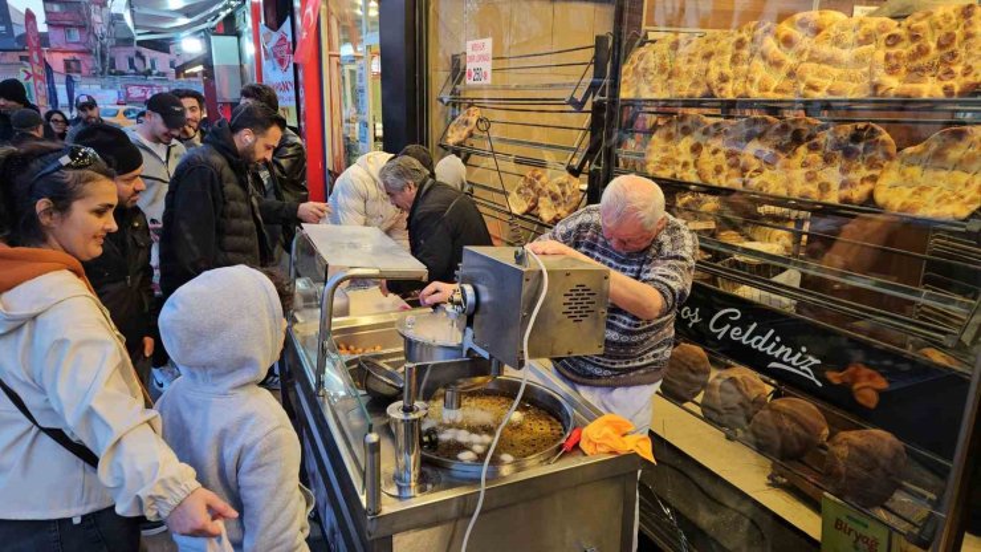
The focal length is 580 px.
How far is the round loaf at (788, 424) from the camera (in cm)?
209.6
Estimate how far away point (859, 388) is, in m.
1.875
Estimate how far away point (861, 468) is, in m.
1.821
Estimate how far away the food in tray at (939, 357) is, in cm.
160.6
